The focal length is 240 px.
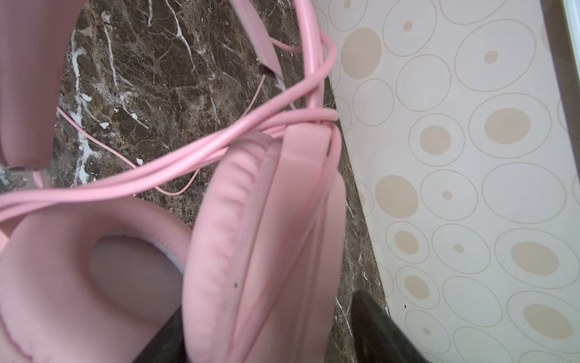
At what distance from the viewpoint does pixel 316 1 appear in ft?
1.972

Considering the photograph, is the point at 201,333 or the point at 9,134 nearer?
the point at 201,333

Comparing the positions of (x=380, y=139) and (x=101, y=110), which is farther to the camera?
(x=380, y=139)

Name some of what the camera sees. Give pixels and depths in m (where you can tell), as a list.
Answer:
- patterned back wall (457, 141): 0.483 m
- padded headband (22, 66): 0.104 m
- pink cable (160, 174)

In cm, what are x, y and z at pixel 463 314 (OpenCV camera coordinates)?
(38.7, 27.6, 57.3)

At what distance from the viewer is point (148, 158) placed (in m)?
0.350

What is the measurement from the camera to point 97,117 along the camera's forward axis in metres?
0.313

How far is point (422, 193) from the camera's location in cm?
56.0

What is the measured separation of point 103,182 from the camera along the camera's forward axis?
7.9cm

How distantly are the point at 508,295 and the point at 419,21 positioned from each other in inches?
20.84

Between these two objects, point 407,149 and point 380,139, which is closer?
point 407,149

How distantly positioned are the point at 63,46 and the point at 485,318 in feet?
2.487

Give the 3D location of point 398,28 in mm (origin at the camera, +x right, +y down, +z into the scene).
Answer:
(224, -301, 495)

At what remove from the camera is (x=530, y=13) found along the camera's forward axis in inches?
14.28

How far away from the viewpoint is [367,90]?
0.579m

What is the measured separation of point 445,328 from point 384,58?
61.5cm

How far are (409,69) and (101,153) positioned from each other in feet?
1.877

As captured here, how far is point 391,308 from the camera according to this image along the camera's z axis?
712mm
